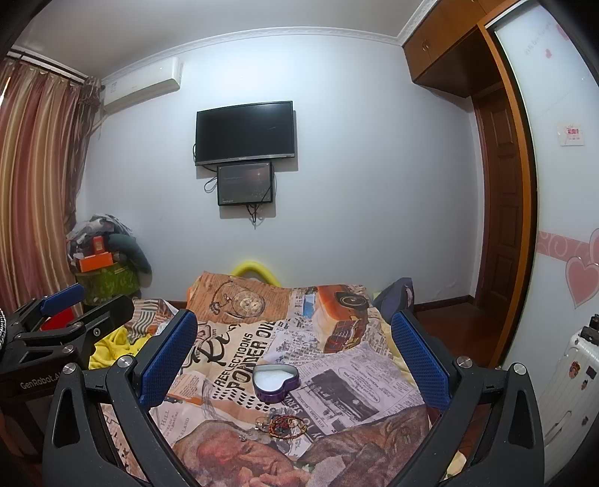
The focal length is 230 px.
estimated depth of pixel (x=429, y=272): 5.7 feet
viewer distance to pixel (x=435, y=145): 5.0 feet
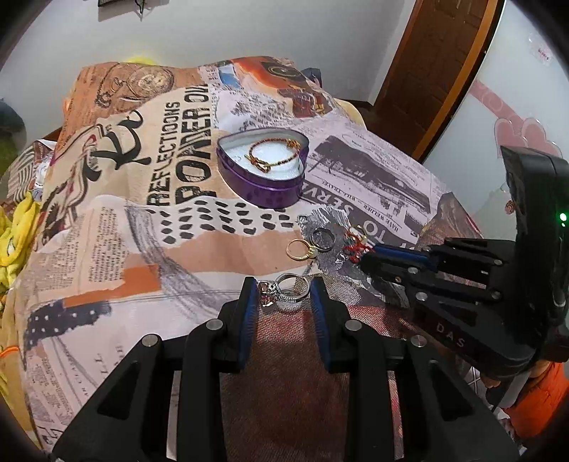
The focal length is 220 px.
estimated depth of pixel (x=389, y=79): 5.0 feet
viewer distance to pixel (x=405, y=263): 0.5 feet
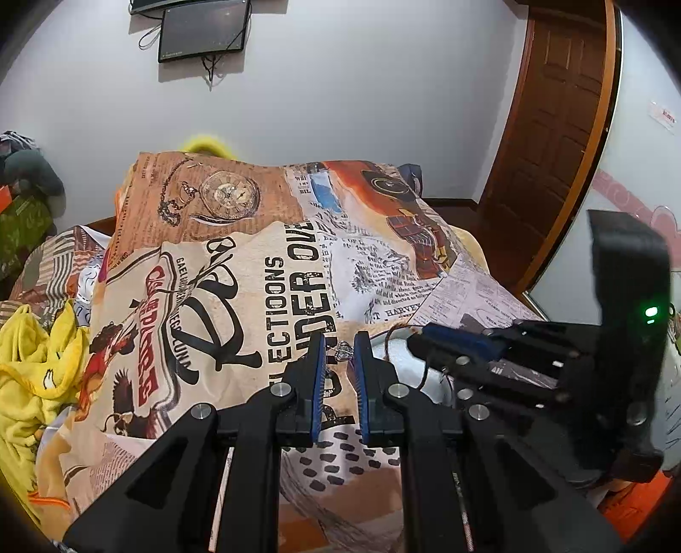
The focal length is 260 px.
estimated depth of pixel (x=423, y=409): 0.2 feet
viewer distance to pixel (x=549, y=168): 4.1 feet
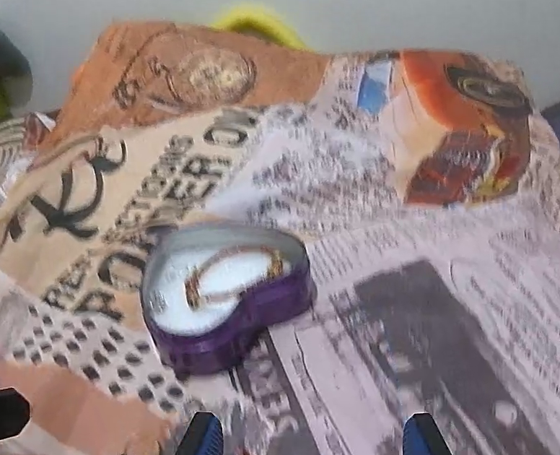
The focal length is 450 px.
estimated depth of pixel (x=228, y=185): 1.2 feet
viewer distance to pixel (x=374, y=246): 1.0 feet
